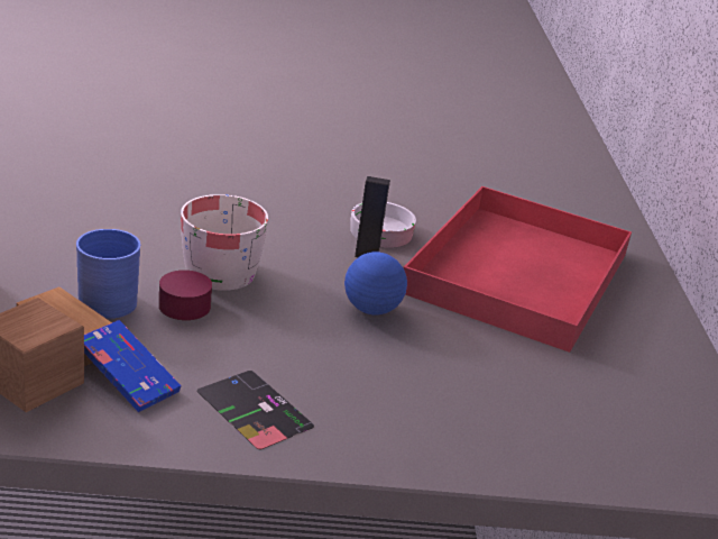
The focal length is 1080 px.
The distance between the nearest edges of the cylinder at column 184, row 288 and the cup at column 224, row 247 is 1 cm.
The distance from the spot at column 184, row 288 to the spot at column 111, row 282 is 6 cm.
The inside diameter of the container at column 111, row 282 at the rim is 5 cm.
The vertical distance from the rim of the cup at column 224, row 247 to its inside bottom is 6 cm.
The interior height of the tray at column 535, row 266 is 3 cm.
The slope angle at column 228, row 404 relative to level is 0 degrees.
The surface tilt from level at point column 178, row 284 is 0 degrees.
